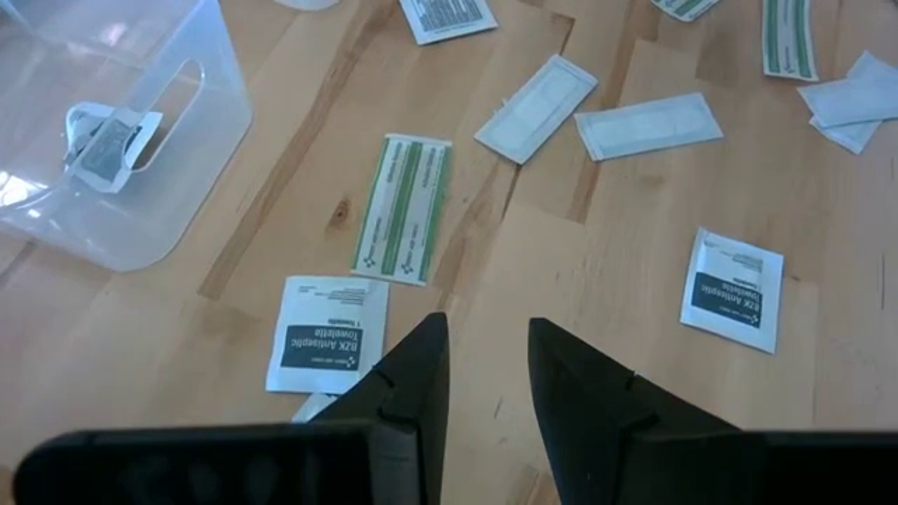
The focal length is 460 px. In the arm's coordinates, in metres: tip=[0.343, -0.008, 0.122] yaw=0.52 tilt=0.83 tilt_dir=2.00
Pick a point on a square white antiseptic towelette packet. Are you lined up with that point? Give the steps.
Square white antiseptic towelette packet: pixel (734, 278)
Where the gripper would land, going straight down: (452, 408)
Offset right in the image ≈ 0.152 m
Offset up in the image ≈ 0.068 m
Image right, in the arm's axes = (cos(yaw), sin(yaw)) = (cos(0.52), sin(0.52)) = (0.868, 0.497)
Image up, in the arm's axes = (-sin(yaw), cos(yaw)) = (-0.497, 0.868)
Move = offset right * image right + offset up * image up = 0.152 * (0.868, 0.497) + 0.068 * (-0.497, 0.868) = (0.098, 0.135) m
New position = tip + move = (0.343, -0.008) + (0.098, 0.135) = (0.441, 0.127) m
Length of the move = sqrt(0.098^2 + 0.135^2) = 0.167 m
Lined up (within 0.02 m)? 0.167 >= 0.02, so no
